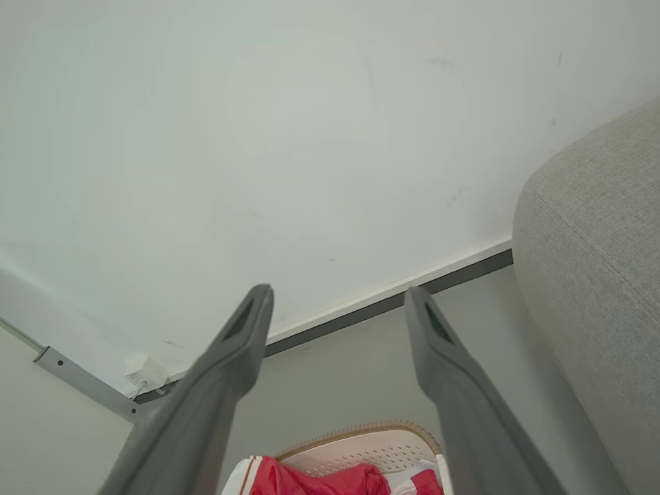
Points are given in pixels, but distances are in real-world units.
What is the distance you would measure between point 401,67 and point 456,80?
0.089 m

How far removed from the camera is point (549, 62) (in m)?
0.512

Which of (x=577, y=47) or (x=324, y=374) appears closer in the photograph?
(x=577, y=47)

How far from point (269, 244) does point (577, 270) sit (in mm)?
571

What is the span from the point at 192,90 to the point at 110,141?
195mm

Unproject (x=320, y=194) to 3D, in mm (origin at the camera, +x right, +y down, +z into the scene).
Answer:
(-18, -101, 662)

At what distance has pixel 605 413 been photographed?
9.86 inches

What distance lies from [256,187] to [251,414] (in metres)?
0.534

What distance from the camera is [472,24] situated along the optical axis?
0.497 metres

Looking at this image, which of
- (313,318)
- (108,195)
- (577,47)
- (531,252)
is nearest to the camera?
(531,252)

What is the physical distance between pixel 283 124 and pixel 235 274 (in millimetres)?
357

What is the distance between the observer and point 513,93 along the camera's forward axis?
539mm

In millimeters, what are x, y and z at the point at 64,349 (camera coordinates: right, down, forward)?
(-789, 302, 990)

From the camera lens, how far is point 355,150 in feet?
2.005

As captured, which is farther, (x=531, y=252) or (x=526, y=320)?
(x=526, y=320)

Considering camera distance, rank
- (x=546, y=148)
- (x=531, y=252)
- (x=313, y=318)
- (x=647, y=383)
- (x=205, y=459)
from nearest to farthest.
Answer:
1. (x=205, y=459)
2. (x=647, y=383)
3. (x=531, y=252)
4. (x=546, y=148)
5. (x=313, y=318)

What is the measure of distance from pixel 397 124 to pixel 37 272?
0.904 m

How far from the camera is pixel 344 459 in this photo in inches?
18.60

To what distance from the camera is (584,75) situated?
0.515 metres

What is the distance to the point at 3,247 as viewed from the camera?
791 millimetres

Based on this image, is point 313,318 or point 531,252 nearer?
point 531,252

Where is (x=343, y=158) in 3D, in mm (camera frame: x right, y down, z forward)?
(24, -159, 620)

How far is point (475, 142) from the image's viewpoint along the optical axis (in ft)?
1.921
